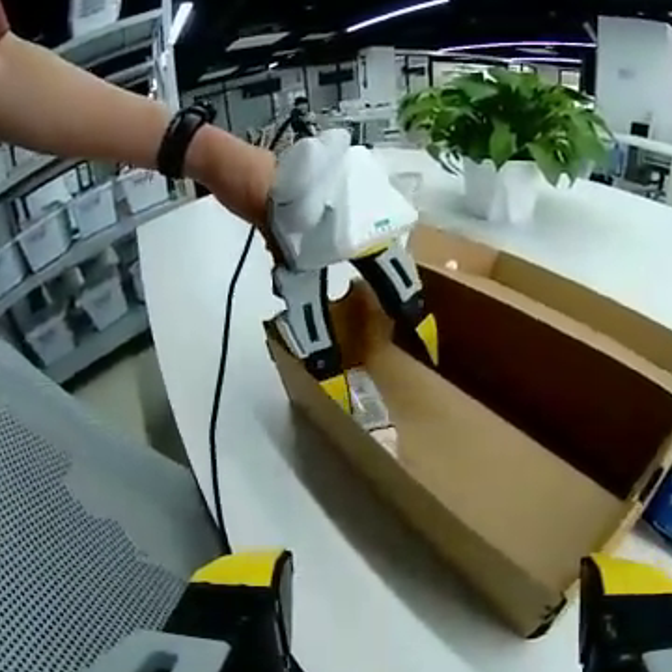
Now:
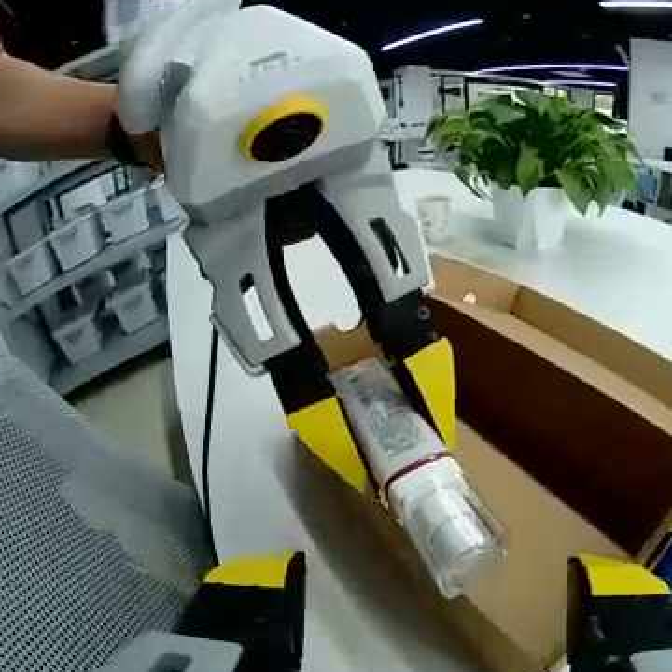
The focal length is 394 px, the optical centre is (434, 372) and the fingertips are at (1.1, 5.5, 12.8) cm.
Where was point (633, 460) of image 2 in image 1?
[619, 405]
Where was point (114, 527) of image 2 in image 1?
[115, 514]
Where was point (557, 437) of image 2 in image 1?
[542, 389]
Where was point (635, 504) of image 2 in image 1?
[622, 447]
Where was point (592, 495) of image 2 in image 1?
[579, 443]
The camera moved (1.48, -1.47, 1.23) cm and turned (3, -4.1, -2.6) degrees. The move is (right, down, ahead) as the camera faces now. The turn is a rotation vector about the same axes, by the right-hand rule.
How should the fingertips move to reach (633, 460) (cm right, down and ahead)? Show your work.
Same point in image 1: (619, 405)
Lens distortion: too large to triangulate
Estimated depth ≈ 22.8 cm
Right of the camera ≈ 12.9 cm
Down from the camera ≈ 5.7 cm
Offset = (right, down, depth) - fingertips = (12.9, 5.7, 22.8) - (1.1, 5.5, 12.8) = (11.8, 0.2, 10.0) cm
Between the fingers? no
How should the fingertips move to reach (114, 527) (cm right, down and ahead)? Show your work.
Same point in image 1: (115, 514)
Lens distortion: too large to triangulate
Estimated depth ≈ 17.4 cm
Right of the camera ≈ -20.4 cm
Down from the camera ≈ 9.8 cm
Offset = (right, down, depth) - fingertips = (-20.4, 9.8, 17.4) - (1.1, 5.5, 12.8) = (-21.5, 4.3, 4.6) cm
Between the fingers? no
